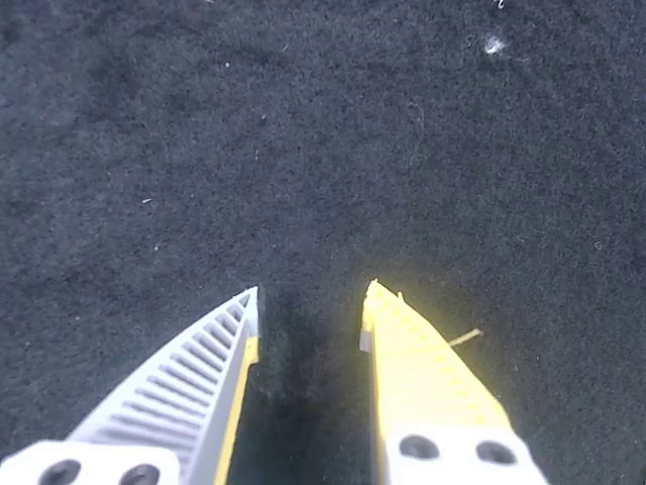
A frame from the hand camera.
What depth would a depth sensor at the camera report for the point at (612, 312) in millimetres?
183 millimeters

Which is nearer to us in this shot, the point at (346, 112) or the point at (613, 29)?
The point at (346, 112)

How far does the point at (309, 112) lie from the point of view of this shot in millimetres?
154 millimeters

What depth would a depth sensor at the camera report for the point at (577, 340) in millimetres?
179 millimeters

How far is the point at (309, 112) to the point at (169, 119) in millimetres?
45 millimeters

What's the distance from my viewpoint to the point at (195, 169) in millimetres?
144 millimeters

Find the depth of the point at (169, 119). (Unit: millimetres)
142 millimeters

